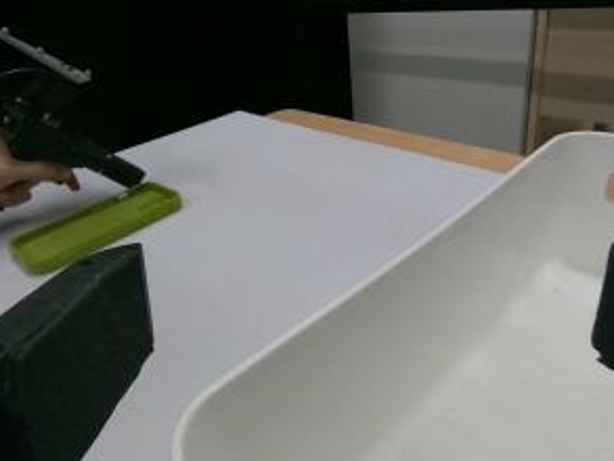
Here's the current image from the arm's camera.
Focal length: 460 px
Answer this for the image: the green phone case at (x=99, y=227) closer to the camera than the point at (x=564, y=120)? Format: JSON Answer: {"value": true}
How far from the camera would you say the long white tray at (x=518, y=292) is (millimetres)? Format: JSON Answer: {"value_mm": 278}
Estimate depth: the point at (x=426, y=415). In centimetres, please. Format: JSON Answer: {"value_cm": 22.1}
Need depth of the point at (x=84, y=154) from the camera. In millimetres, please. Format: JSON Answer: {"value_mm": 460}
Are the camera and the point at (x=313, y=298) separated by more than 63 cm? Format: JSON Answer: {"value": false}
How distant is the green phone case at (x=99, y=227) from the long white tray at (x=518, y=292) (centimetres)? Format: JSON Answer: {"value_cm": 37.9}
